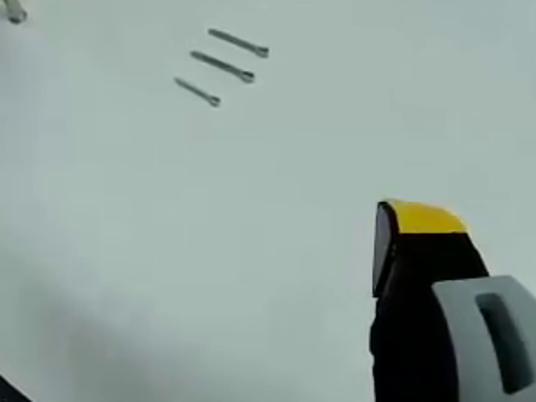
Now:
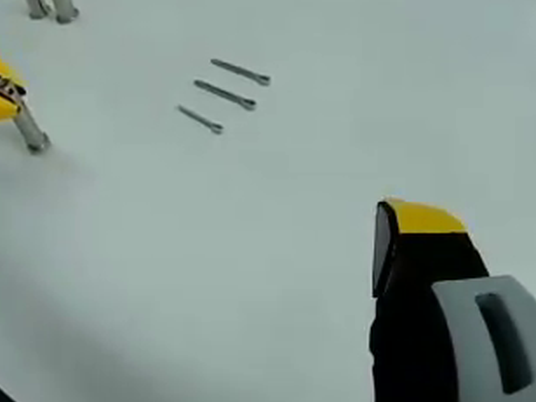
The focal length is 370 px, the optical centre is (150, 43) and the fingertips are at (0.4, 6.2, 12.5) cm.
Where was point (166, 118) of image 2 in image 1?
[162, 92]
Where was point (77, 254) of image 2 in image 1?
[72, 230]
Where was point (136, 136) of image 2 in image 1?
[132, 109]
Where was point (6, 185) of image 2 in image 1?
[1, 156]
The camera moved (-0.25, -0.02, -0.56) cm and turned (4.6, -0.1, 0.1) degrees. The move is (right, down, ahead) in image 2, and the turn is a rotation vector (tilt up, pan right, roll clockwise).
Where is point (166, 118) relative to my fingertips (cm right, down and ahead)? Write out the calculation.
Match in image 1: (162, 92)
Lens distortion: small
With the camera's turn undone = (162, 92) rotated by (-4.6, 0.1, -0.1) degrees = (163, 123)
Shift in y = 123 - 118 = 5 px, too small to triangulate
Depth: about 25.9 cm
Right of the camera: about 1.1 cm
Down from the camera: about 5.4 cm
Offset = (right, down, depth) - fingertips = (1.1, 5.4, 25.9) - (0.4, 6.2, 12.5) = (0.7, -0.8, 13.4) cm
Between the fingers? no
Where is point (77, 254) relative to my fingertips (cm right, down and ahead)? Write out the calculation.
Match in image 1: (72, 230)
Lens distortion: too large to triangulate
Depth: about 18.7 cm
Right of the camera: about -4.3 cm
Down from the camera: about 12.3 cm
Offset = (right, down, depth) - fingertips = (-4.3, 12.3, 18.7) - (0.4, 6.2, 12.5) = (-4.7, 6.1, 6.2) cm
Between the fingers? no
